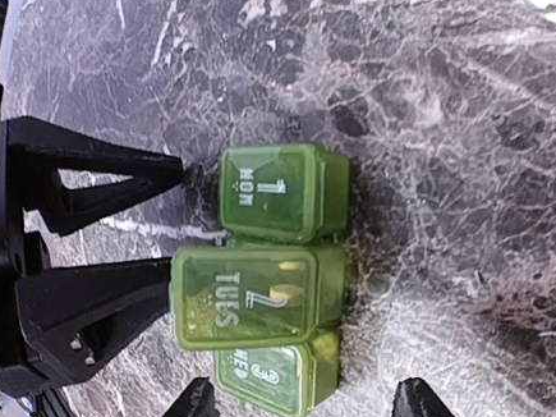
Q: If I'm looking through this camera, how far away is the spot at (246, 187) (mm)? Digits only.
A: 139
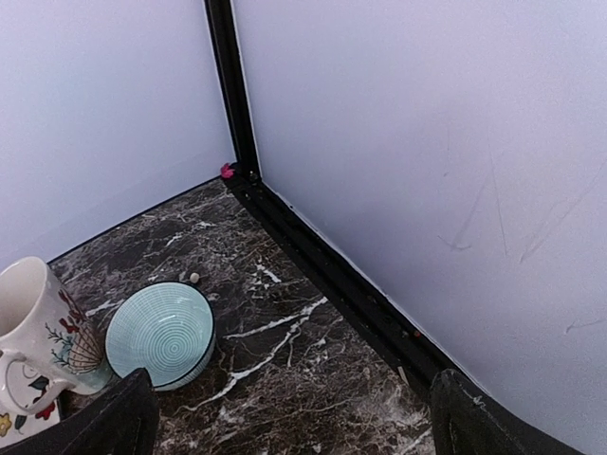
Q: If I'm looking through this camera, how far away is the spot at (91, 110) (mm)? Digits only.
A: 381
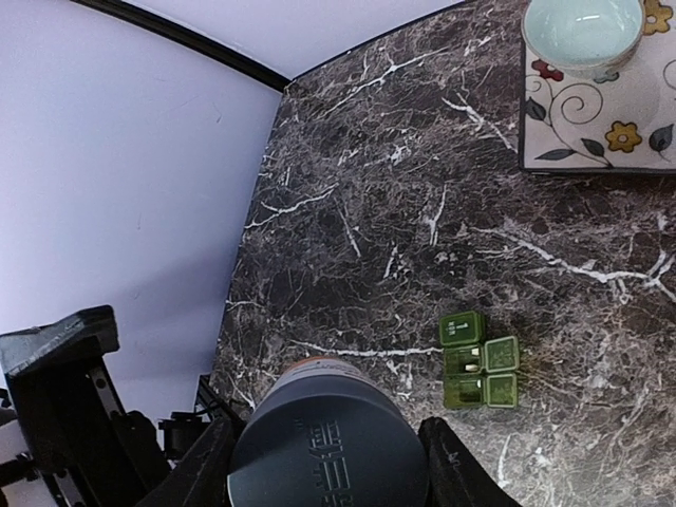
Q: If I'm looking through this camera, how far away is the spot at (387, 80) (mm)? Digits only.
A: 503
